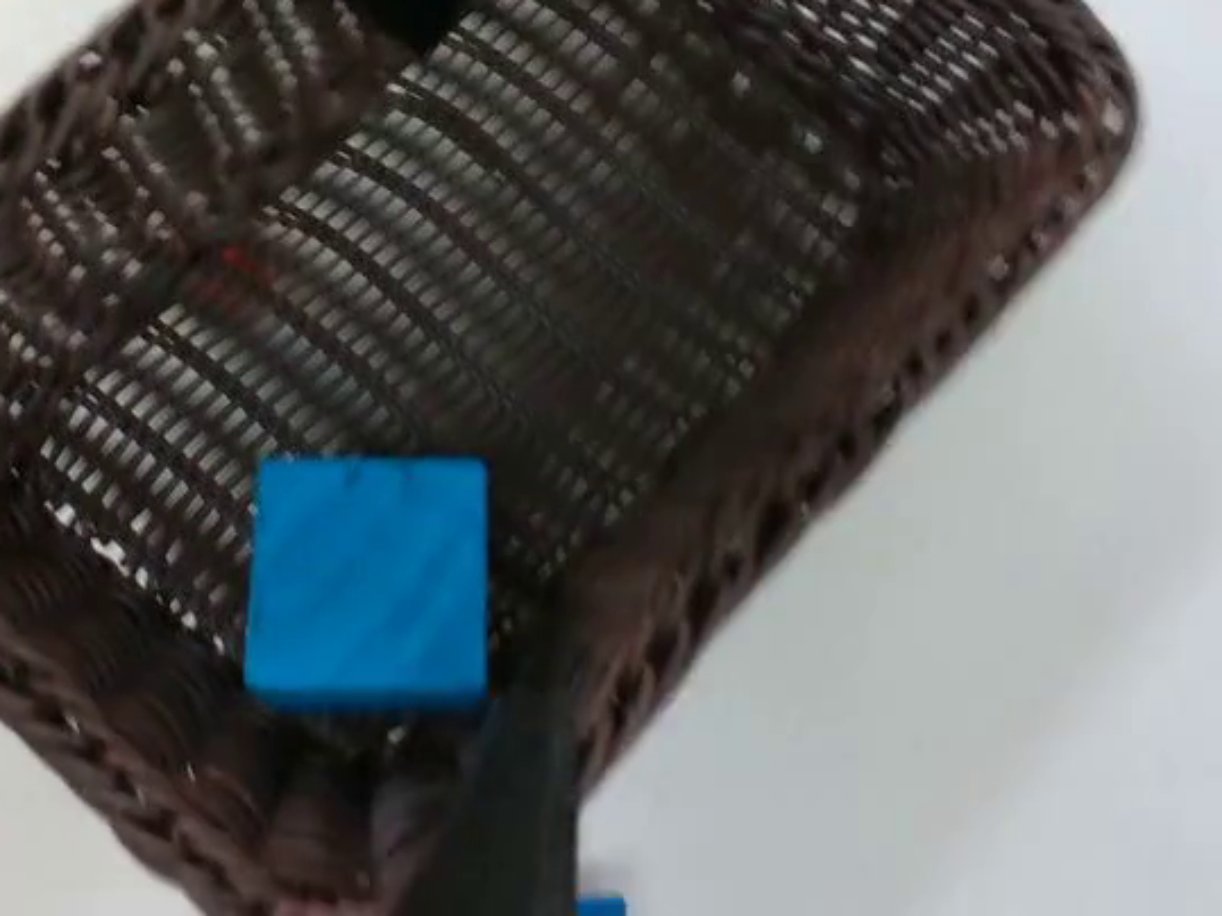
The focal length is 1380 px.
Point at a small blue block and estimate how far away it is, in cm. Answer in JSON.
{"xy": [368, 577], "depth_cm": 31.4}
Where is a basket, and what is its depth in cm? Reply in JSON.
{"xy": [756, 128], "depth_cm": 45.0}
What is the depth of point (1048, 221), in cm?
32.6
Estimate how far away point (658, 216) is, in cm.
44.1
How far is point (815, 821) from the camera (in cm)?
42.7
